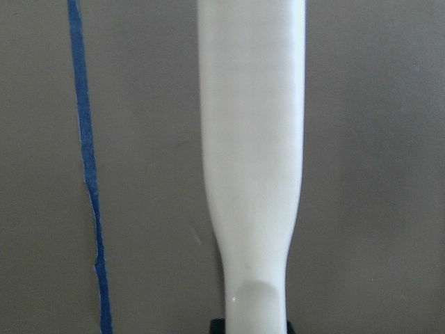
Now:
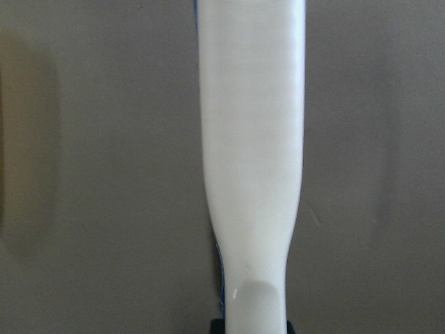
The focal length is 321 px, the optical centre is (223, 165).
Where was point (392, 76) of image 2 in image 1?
hidden
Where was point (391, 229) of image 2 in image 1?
hidden
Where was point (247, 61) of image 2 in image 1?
moved
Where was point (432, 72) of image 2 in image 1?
hidden
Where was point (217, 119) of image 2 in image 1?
moved
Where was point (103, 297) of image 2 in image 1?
out of view
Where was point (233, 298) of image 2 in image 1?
moved
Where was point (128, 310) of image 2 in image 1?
out of view
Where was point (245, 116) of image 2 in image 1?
moved
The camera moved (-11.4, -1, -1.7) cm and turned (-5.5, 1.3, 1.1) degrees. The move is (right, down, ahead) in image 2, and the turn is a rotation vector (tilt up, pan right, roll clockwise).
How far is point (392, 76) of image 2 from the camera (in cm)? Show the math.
Match in image 1: hidden, so can't triangulate
Estimated depth ≈ 24.3 cm
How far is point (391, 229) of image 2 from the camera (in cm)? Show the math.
Match in image 1: hidden, so can't triangulate
Estimated depth ≈ 26.3 cm
